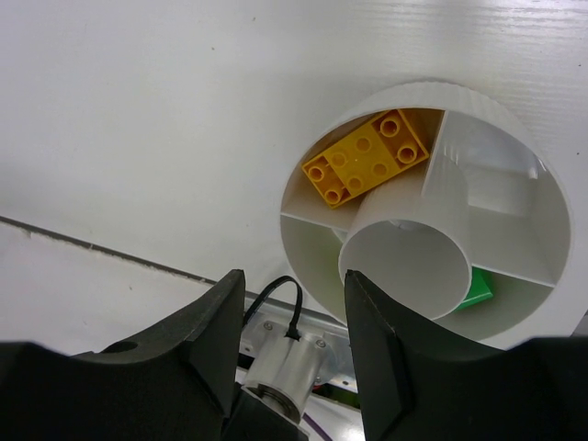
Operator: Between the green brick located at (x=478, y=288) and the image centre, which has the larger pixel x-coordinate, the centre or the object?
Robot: The object
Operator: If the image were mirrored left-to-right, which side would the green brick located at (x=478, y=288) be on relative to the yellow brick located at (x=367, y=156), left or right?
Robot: Left
